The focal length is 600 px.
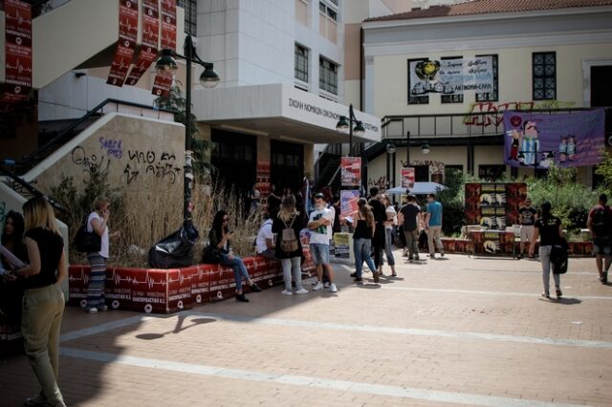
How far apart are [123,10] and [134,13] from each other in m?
0.41

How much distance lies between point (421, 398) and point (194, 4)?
22896 mm

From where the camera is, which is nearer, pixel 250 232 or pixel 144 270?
pixel 144 270

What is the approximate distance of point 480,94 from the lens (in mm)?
35250

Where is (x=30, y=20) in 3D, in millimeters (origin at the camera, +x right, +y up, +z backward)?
(-6387, 4239, -14000)

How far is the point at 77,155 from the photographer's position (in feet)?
42.8

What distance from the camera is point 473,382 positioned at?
5992 mm

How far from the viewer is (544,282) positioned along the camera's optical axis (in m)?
11.0

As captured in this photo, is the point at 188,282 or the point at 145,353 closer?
the point at 145,353

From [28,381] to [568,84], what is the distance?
34.3 m

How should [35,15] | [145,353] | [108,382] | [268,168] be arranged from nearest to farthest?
[108,382]
[145,353]
[35,15]
[268,168]

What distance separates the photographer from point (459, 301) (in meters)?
10.7

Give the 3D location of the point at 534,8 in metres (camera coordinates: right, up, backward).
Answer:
(13.07, 11.21, -34.66)

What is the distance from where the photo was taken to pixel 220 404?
5.36 metres

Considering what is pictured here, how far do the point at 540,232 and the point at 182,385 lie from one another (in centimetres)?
755

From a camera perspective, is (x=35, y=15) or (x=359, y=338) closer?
(x=359, y=338)

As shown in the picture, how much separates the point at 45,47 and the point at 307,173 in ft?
57.2

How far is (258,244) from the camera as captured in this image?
470 inches

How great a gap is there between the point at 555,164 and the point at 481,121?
5562mm

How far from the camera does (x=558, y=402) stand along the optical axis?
5402 mm

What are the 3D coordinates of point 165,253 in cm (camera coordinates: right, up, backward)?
(-230, -83, -995)

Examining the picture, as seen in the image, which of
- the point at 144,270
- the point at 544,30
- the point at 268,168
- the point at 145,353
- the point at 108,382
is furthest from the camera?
the point at 544,30

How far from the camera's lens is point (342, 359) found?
22.4 ft
